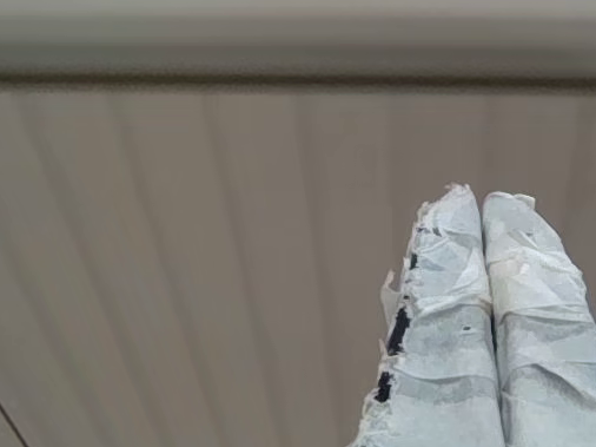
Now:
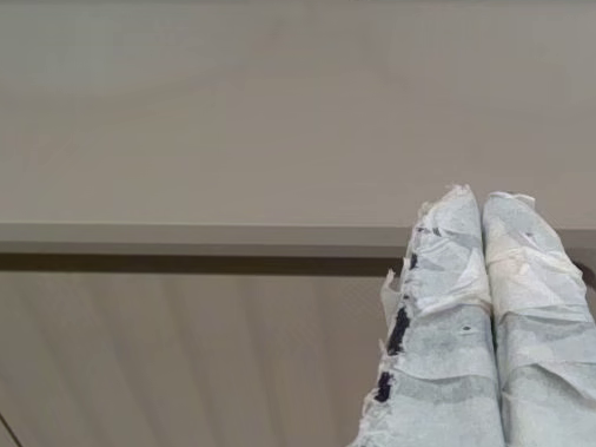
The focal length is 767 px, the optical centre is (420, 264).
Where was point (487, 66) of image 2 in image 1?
out of view
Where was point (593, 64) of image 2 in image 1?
out of view
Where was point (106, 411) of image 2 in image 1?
[56, 293]
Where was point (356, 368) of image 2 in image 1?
[350, 229]
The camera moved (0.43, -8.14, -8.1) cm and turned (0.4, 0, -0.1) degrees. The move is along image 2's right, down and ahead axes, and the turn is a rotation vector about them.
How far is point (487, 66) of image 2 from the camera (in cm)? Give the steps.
Same point in image 1: out of view, so can't triangulate
Depth by eye ~ 52.5 cm
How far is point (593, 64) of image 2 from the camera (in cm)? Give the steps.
Same point in image 1: out of view, so can't triangulate
Depth by eye ~ 52.9 cm
